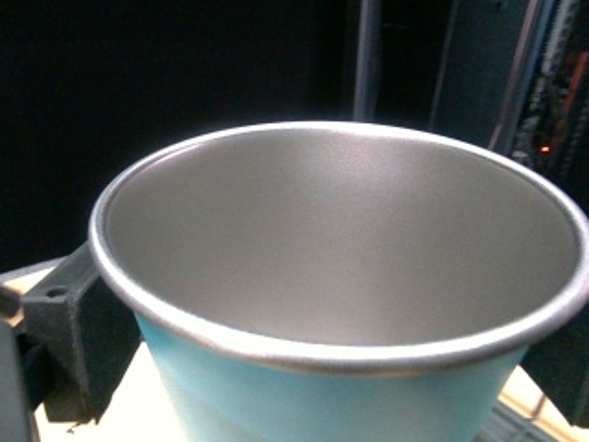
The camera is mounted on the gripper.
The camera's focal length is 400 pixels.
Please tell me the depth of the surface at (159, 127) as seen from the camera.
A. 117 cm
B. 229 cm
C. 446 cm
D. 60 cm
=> A
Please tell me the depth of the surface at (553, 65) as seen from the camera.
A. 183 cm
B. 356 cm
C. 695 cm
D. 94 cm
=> A
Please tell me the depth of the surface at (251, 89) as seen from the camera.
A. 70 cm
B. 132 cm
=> B
